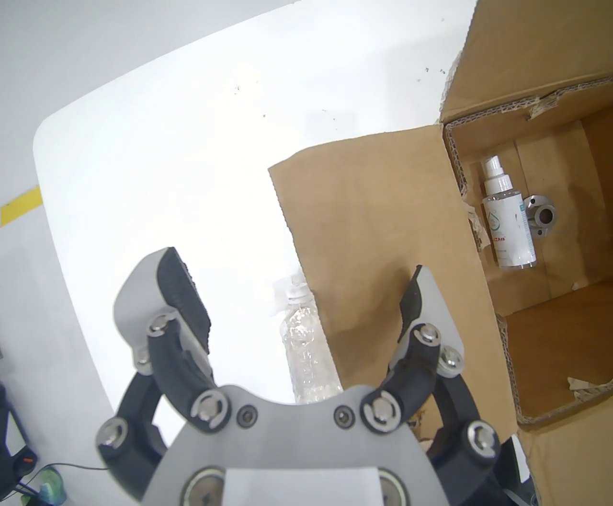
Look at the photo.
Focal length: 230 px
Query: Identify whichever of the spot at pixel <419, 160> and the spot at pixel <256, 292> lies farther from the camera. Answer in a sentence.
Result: The spot at pixel <256, 292> is further away.
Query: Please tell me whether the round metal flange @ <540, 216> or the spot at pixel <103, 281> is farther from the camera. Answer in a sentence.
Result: It's the spot at pixel <103, 281>.
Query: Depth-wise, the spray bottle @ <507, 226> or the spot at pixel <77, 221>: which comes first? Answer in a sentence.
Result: That's the spray bottle @ <507, 226>.
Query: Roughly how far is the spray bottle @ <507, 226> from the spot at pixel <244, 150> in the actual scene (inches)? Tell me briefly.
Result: Roughly 14 inches in a straight line.
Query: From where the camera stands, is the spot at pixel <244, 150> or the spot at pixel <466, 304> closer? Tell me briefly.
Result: The spot at pixel <466, 304>, it seems.
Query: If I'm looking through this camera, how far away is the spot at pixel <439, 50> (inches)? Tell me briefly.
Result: About 11 inches from the camera.
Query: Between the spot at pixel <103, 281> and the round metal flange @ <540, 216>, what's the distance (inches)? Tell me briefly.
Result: Just about 25 inches.
